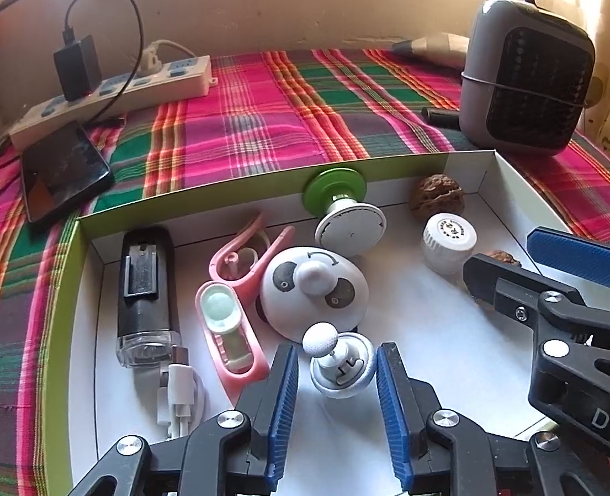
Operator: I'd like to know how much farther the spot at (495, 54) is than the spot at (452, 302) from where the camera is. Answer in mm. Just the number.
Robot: 37
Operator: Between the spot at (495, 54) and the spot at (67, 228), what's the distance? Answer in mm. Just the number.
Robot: 317
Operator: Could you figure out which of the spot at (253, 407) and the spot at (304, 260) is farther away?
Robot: spot at (304, 260)
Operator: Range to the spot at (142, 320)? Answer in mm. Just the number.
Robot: 121
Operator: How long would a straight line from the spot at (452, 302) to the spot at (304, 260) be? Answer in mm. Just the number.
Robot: 74
